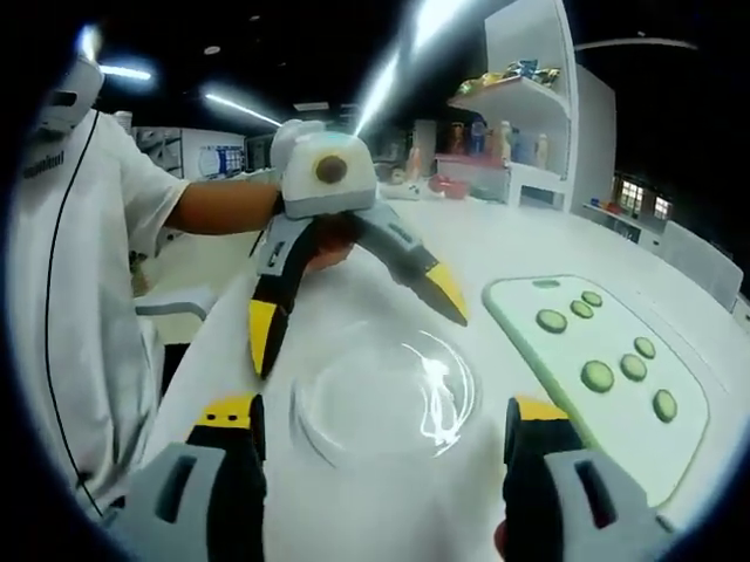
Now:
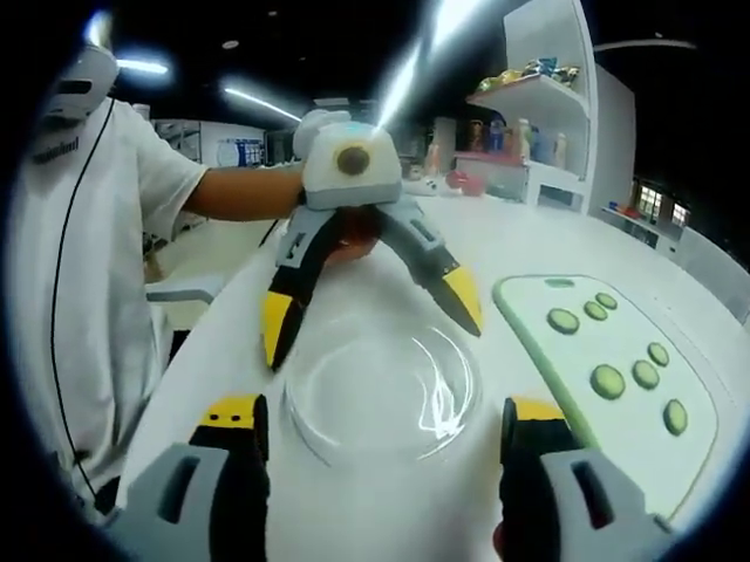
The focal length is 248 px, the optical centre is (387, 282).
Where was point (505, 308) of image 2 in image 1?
[495, 311]
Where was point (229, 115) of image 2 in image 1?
[210, 122]
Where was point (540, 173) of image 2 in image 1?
[522, 174]
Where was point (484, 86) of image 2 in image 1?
[464, 88]
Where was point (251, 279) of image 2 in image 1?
[238, 289]
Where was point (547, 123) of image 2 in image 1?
[528, 124]
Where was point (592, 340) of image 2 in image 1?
[580, 337]
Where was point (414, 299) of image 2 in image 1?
[400, 302]
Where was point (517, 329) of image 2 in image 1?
[507, 331]
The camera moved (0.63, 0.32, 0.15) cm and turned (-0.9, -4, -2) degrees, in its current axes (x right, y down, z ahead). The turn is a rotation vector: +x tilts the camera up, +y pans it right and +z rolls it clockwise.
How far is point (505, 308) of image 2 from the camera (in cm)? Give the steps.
Match in image 1: (495, 311)
Lens distortion: too large to triangulate
Estimated depth ≈ 19.9 cm
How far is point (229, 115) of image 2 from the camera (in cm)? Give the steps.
Match in image 1: (210, 122)
Lens distortion: too large to triangulate
Estimated depth ≈ 402.6 cm
